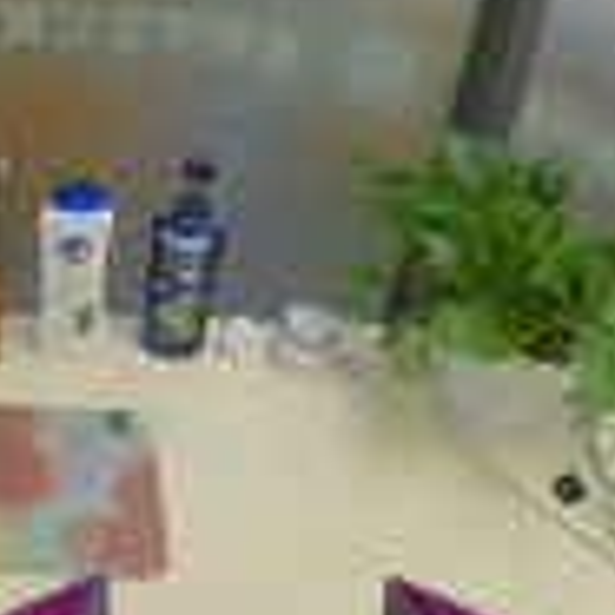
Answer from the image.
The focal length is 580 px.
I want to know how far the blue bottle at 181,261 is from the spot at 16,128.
Around 30.4 cm
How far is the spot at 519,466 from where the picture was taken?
Around 67.6 cm
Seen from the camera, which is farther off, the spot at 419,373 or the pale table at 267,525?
The spot at 419,373
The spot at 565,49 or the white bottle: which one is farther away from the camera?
The spot at 565,49
